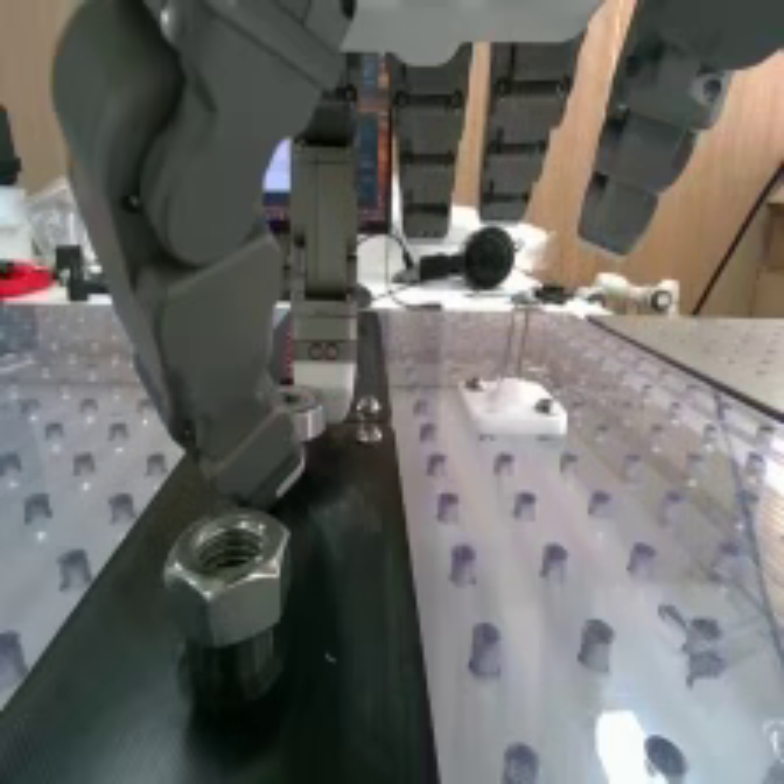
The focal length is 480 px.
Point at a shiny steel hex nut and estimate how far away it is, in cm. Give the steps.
Pixel: (225, 579)
Edges: (166, 579), (288, 579)
Size in pixels = 288 − 166 = 122 px
Physical size ≈ 1.9 cm
Depth = focal length × physical size / size in pixels = 480 × 1.9 / 122 = 7.5 cm
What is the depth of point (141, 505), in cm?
14.3
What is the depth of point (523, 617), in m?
0.107
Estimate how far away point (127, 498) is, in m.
0.143
